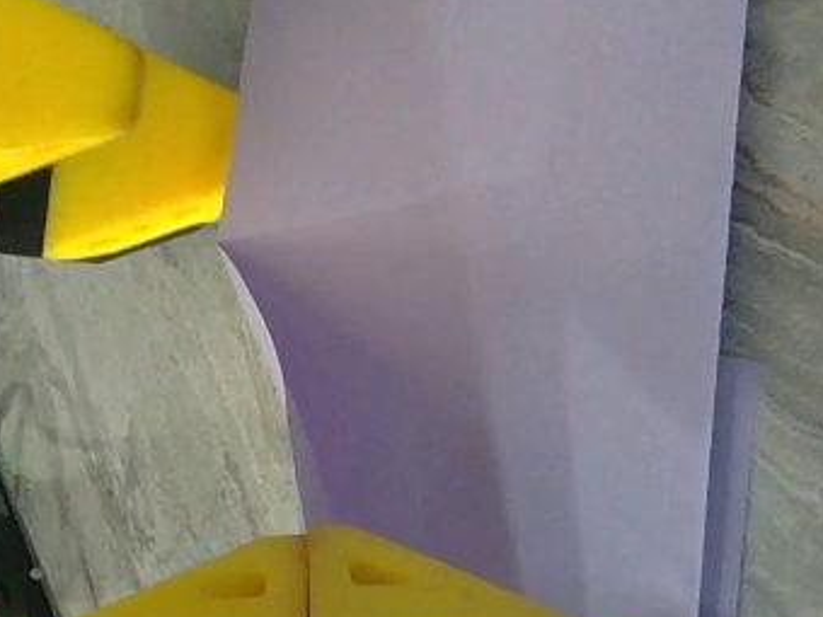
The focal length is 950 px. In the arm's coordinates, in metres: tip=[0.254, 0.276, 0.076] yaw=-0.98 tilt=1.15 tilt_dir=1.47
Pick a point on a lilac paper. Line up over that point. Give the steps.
Lilac paper: at (478, 218)
Where the gripper would land: (680, 529)
Offset right in the image ≈ -0.022 m
Offset up in the image ≈ 0.044 m
Image right, in the arm's axes = (cos(yaw), sin(yaw)) = (cos(-0.98), sin(-0.98)) = (0.557, -0.830)
Image up, in the arm's axes = (-sin(yaw), cos(yaw)) = (0.830, 0.557)
Move = offset right × image right + offset up × image up = -0.022 × (0.557, -0.830) + 0.044 × (0.830, 0.557) = (0.024, 0.043) m
New position = tip + move = (0.254, 0.276) + (0.024, 0.043) = (0.278, 0.319) m
Distance to move = √(0.024² + 0.043²) = 0.049 m
Lined up before moving (within 0.02 m)? 0.049 ≥ 0.02, so no
